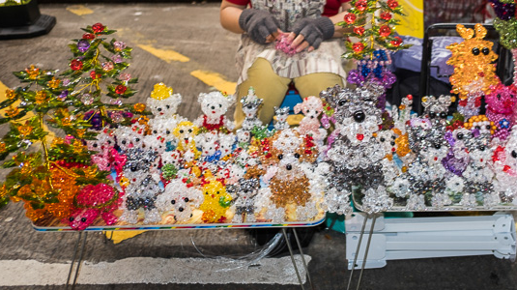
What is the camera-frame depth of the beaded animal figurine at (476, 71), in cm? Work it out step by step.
Edge pixels: (462, 24), (476, 114)
Actual size across the view: about 35.0 cm
Size in the image = sqrt((476 - 462)^2 + (114 - 24)^2) = 91 px
Focal length: about 620 px
Distance = focal length * actual size / size in the image = 620 * 35.0 / 91 = 238.5 cm
